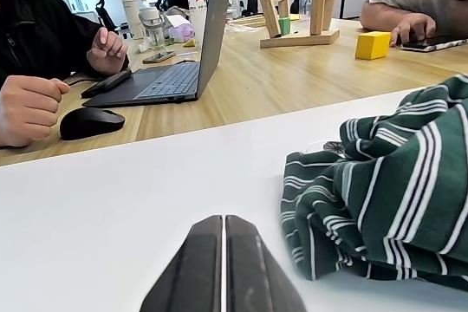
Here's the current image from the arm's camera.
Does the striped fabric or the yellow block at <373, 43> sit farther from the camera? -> The yellow block
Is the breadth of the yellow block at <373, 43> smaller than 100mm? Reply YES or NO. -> YES
